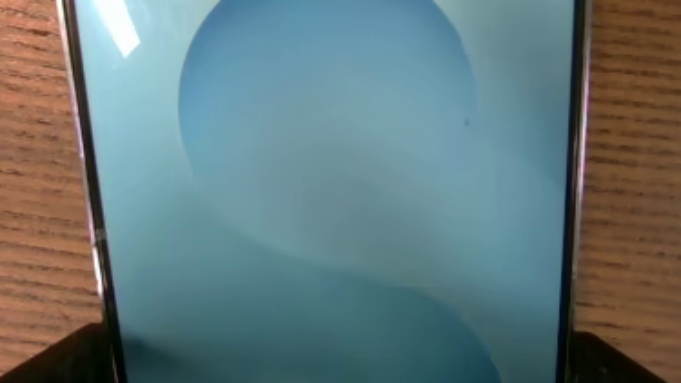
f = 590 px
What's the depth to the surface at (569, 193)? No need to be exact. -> 9 centimetres
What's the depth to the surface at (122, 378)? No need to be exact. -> 10 centimetres
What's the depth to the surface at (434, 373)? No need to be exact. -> 9 centimetres
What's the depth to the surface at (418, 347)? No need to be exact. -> 9 centimetres
